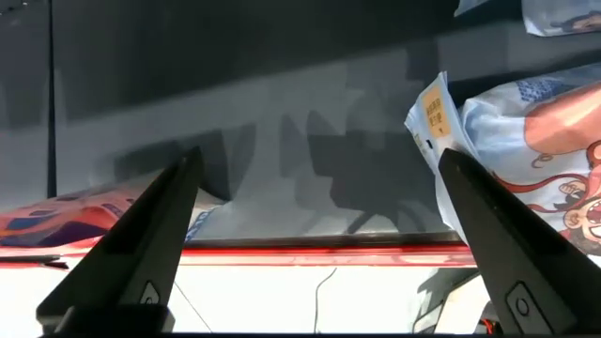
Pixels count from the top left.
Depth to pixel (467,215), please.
Close to 10.8 centimeters.
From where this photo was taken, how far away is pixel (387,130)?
Close to 21.8 centimeters.
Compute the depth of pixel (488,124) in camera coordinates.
Roughly 10.9 centimeters.
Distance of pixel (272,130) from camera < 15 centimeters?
No.
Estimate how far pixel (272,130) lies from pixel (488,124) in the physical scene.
The distance is about 16.4 centimeters.
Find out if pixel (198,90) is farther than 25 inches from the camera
No.
